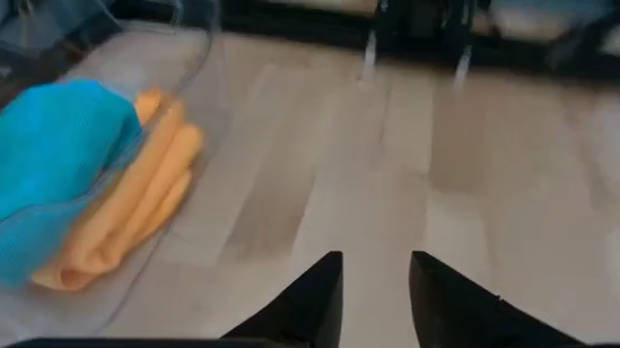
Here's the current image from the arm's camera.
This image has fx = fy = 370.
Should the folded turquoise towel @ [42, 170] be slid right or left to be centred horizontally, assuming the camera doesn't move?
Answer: Right.
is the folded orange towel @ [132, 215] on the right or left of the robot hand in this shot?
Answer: Left.
